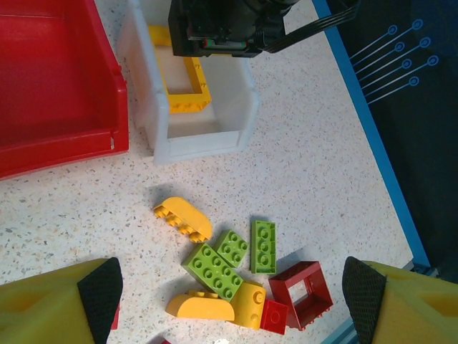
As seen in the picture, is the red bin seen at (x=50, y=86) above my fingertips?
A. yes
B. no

A.

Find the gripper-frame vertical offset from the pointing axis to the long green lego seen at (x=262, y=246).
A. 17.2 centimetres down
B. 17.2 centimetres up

A.

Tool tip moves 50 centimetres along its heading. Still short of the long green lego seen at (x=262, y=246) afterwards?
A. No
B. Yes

A.

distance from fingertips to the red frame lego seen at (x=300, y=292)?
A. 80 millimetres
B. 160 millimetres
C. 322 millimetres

C.

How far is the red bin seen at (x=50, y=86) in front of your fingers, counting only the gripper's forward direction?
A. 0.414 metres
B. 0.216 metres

B.

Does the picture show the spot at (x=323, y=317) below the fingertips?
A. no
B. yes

B.

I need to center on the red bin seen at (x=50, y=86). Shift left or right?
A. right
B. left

B.

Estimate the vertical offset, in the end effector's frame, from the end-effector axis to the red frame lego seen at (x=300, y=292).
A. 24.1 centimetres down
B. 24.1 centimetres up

A.

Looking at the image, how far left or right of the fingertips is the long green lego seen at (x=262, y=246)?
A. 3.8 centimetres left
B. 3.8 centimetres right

B.

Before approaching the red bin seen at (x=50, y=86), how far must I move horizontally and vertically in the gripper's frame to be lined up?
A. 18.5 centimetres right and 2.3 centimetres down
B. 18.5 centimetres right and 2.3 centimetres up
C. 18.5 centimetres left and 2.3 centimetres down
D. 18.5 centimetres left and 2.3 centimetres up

D.

